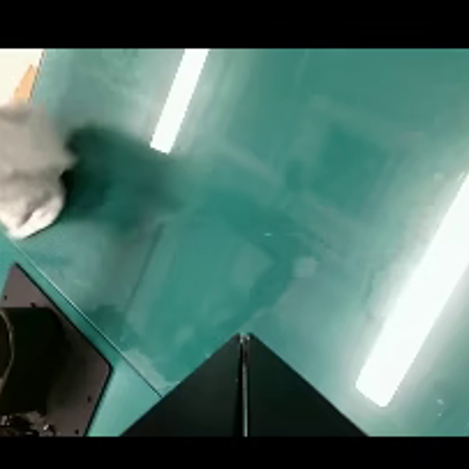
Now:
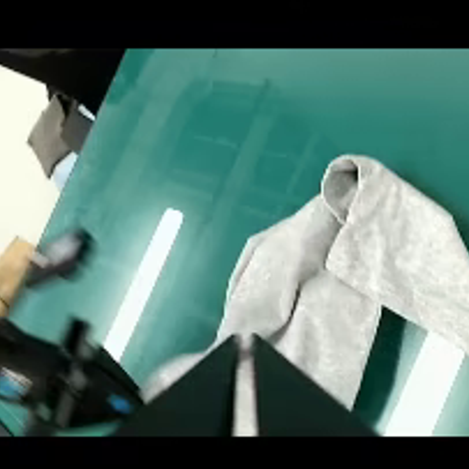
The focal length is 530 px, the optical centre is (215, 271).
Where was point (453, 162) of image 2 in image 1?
out of view
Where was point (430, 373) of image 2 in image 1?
[458, 223]
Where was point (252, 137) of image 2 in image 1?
out of view
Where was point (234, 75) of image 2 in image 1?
out of view
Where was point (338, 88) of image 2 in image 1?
out of view
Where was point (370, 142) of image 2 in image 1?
out of view
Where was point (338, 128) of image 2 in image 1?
out of view
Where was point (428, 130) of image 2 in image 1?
out of view
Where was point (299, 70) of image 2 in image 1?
out of view
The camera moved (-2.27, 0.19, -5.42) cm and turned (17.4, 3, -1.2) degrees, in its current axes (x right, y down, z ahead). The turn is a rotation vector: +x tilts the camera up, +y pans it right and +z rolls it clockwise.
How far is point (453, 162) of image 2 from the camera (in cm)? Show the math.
Same point in image 1: out of view, so can't triangulate
Depth ≈ 46.6 cm
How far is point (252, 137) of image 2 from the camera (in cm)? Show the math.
Same point in image 1: out of view, so can't triangulate
Depth ≈ 63.6 cm
